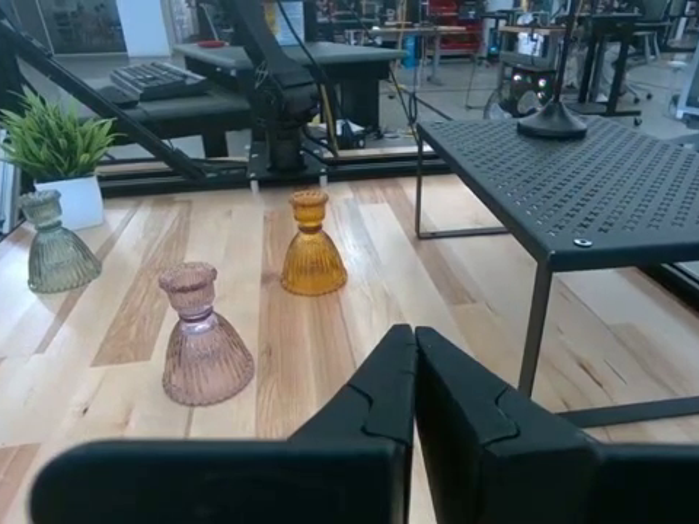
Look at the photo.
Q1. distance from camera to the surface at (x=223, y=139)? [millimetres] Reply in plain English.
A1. It's about 1015 mm away.

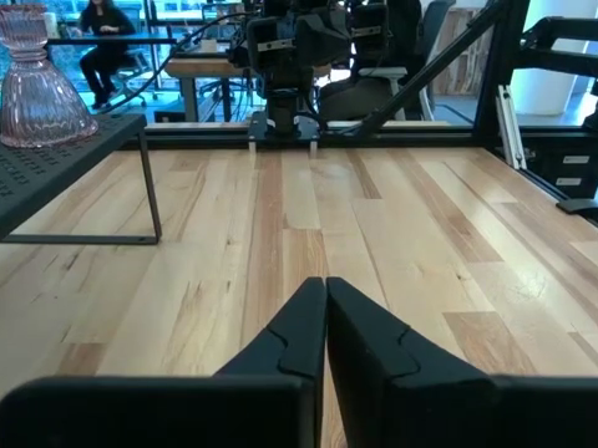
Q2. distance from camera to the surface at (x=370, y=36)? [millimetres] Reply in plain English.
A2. It's about 563 mm away.

